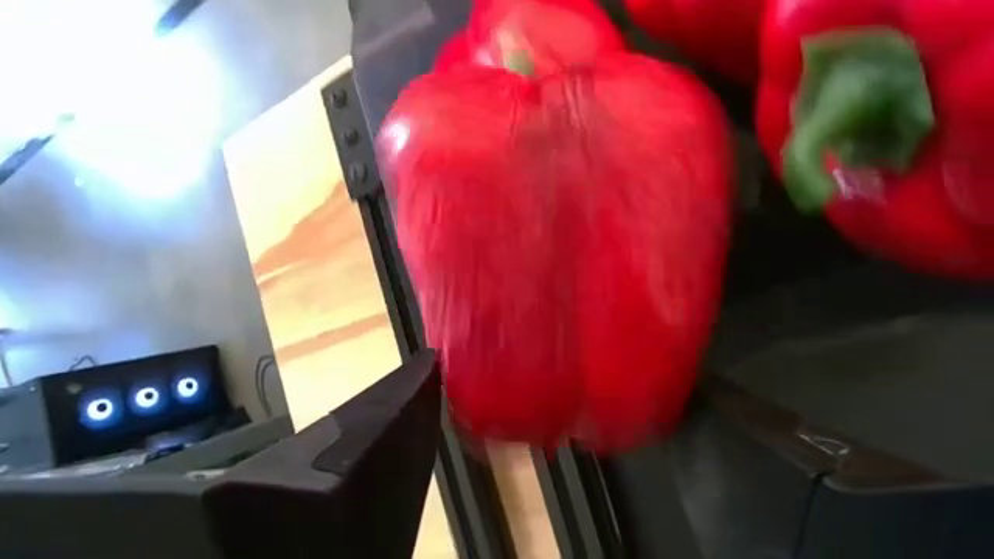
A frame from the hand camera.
(1) up or down in the picture so the gripper points at the bright red bell pepper at (561, 247)
Solution: up
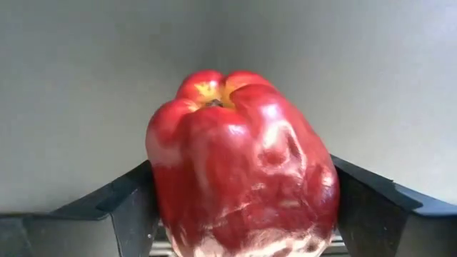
(2) up or down in the picture so the gripper points at the red bell pepper at (243, 168)
Solution: up
